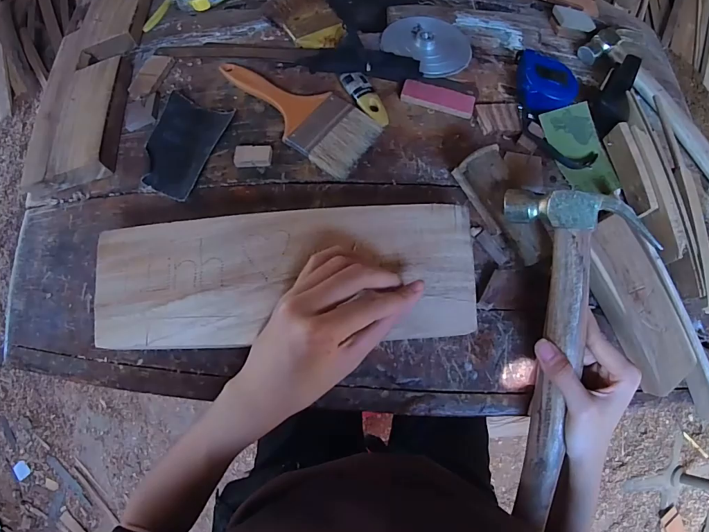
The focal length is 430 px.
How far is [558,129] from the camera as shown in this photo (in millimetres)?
378

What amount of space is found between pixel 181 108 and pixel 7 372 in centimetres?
145.8

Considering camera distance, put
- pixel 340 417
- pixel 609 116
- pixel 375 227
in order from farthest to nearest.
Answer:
pixel 340 417 > pixel 609 116 > pixel 375 227

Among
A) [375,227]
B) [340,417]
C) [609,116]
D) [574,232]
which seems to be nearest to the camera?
[574,232]

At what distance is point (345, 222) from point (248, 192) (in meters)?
0.100

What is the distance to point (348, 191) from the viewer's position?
369 mm

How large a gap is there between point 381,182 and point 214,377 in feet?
0.730

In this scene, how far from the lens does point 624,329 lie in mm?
316

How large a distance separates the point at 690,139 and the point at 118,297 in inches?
24.51

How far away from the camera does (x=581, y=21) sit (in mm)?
409

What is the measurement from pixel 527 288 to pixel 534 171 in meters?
0.109

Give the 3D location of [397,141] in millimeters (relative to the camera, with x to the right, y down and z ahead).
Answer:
(40, -117, 384)

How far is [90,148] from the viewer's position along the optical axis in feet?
1.140

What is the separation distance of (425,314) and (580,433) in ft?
0.495

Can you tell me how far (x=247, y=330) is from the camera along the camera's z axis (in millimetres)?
306

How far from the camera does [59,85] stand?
0.377m

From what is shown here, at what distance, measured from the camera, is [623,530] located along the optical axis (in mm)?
1041

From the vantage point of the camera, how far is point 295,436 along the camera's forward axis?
52.9 cm

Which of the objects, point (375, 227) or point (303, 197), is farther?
point (303, 197)

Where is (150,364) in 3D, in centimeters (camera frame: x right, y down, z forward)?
(-17.8, 8.3, 33.3)

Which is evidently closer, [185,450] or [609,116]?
[185,450]

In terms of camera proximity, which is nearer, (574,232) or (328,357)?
(328,357)

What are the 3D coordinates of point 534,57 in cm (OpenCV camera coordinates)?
(18.2, -21.7, 36.9)
